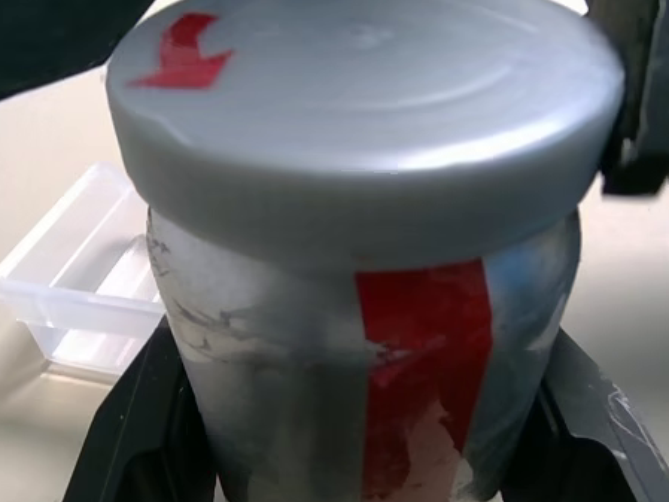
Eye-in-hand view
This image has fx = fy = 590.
<question>What is the distance between the camera and pixel column 538, row 462 in meters? No need to be exact. Return JSON.</question>
<answer>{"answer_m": 0.08}</answer>
<question>How far into the scene is the red-and-white label at pixel column 425, row 355, counting from the camera in meters? No need to be exact. Return JSON.</question>
<answer>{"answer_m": 0.06}</answer>
<question>How far is pixel column 358, row 337 from where the picture was taken in meters? No need to be exact. Return JSON.</question>
<answer>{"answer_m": 0.06}</answer>
<question>Is the gap between the camera and pixel column 24, row 486 smaller than 0.4 m? Return JSON.</question>
<answer>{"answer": true}</answer>
<question>Give me the depth of pixel column 389, row 438. Use meters. No need to be exact. Return JSON.</question>
<answer>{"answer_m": 0.07}</answer>
<question>How far does the camera sit from pixel column 403, row 322 in meters? No need to be exact. Return JSON.</question>
<answer>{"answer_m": 0.06}</answer>
<question>Estimate the camera's range to pixel column 225, row 81. Use meters. No need to be exact. Return JSON.</question>
<answer>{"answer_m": 0.06}</answer>
<question>how far away is pixel column 489, row 185 from the camera in this shot
Use meters. No need to be exact. Return JSON.</question>
<answer>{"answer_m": 0.05}</answer>
